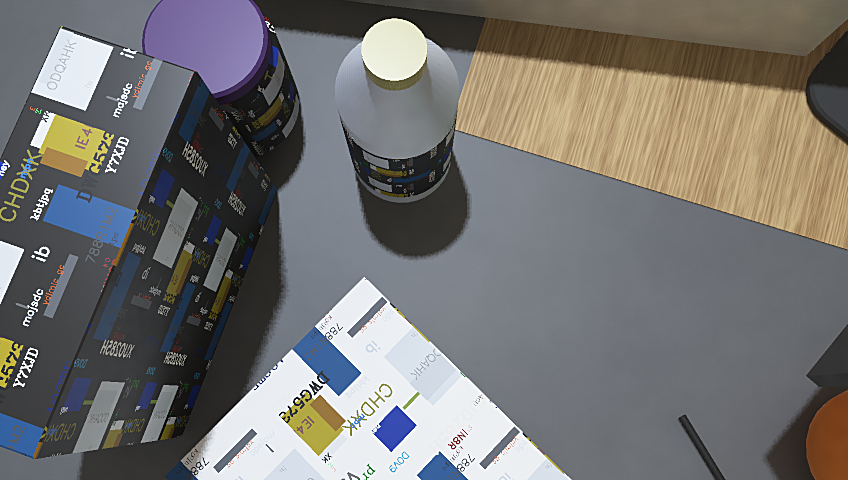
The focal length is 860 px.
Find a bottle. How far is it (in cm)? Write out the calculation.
Location: (398, 111)
Endpoints: (342, 125), (458, 95)
Size in pixels = √((458 - 342)² + (125 - 95)²) = 120 px
True size ≈ 6.1 cm
Distance from the camera = focal length · true size / size in pixels = 860 · 6.1 / 120 = 43.7 cm
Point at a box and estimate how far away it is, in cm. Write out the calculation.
Location: (117, 248)
Endpoints: (29, 456), (181, 66)
Size in pixels = √((181 - 29)² + (456 - 66)²) = 419 px
True size ≈ 16.3 cm
Distance from the camera = focal length · true size / size in pixels = 860 · 16.3 / 419 = 33.5 cm
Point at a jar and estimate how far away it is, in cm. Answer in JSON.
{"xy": [230, 63], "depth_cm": 45.4}
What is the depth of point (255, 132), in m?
0.512
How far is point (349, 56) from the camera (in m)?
0.440
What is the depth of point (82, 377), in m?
0.342
